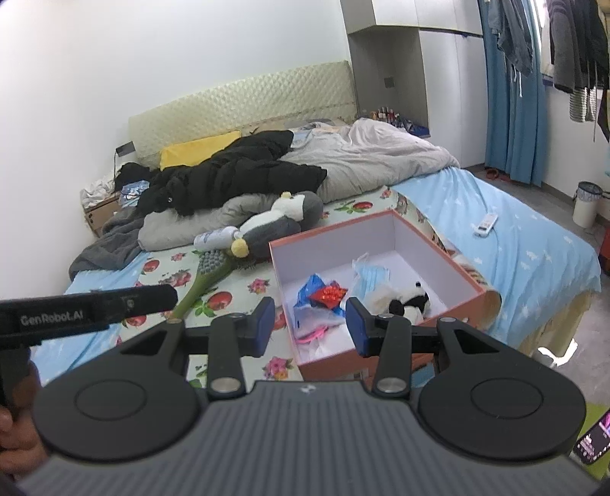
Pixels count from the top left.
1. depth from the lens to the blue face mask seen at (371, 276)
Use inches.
~25.2 inches
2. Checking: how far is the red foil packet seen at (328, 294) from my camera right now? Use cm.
~55.7 centimeters
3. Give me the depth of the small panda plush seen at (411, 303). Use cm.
~47.2 centimeters
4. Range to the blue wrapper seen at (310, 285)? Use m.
~0.578 meters
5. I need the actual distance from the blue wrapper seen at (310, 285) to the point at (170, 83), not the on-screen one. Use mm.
~2152 millimeters
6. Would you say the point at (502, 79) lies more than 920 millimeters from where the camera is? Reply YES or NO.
YES
